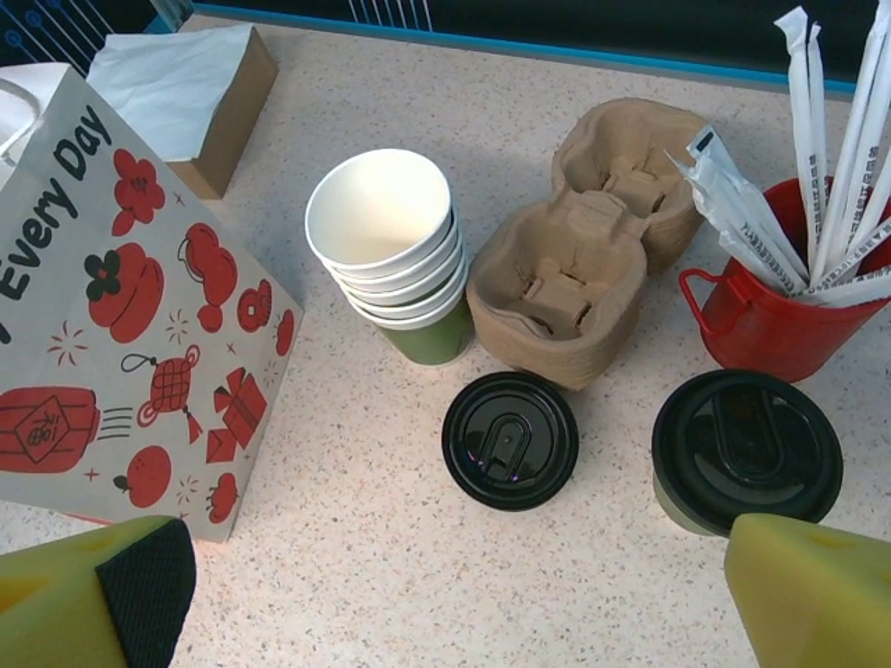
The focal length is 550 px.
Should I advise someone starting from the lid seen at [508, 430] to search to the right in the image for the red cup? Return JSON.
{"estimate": "yes"}
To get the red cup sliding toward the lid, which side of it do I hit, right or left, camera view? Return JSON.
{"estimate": "right"}
